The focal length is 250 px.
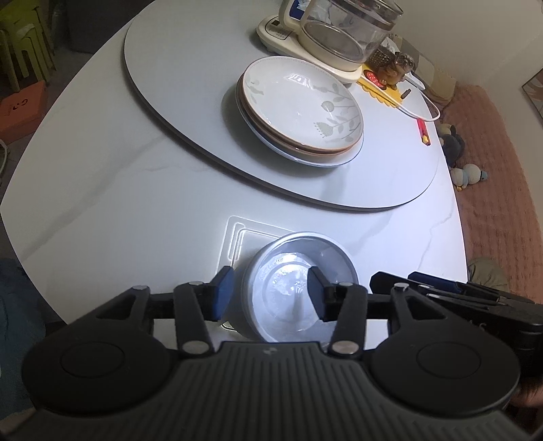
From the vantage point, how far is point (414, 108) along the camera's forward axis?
0.572m

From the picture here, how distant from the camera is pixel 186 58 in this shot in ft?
1.170

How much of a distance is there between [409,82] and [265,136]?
638 millimetres

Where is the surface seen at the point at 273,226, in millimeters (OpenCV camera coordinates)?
(1, 17, 323)

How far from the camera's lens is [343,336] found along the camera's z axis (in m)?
0.066

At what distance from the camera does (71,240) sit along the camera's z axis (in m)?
0.228

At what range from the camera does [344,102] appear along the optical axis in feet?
1.222

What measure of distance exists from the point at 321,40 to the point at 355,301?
0.459 m

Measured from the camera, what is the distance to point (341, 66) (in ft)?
1.374

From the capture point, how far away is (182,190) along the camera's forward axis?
29.8cm

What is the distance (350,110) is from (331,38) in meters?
0.153

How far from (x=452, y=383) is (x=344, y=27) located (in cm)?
48.0

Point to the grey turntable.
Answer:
[169,68]

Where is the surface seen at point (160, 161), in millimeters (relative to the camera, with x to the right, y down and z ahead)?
(-143, -65, 301)

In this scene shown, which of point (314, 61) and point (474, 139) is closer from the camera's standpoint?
point (314, 61)

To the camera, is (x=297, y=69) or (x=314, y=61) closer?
(x=297, y=69)

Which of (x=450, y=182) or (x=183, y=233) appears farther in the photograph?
(x=450, y=182)

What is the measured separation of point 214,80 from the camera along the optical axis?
35.5 cm
